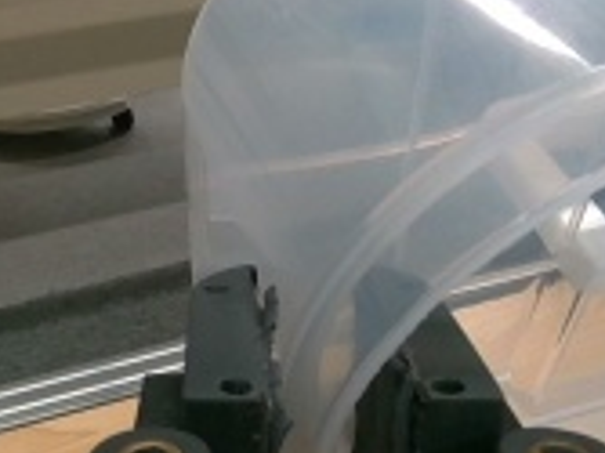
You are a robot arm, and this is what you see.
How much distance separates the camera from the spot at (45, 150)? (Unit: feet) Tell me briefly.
6.0 ft from the camera.
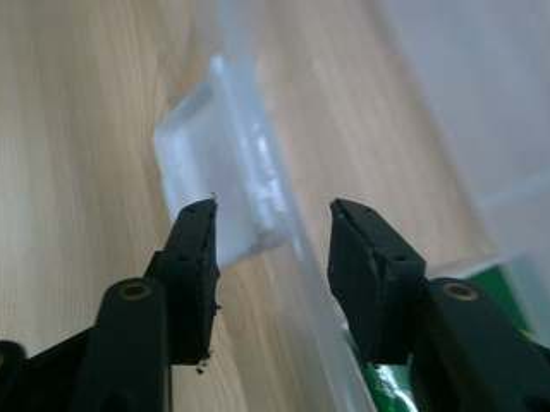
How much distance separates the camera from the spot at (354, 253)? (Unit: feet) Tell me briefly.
0.3 ft from the camera.
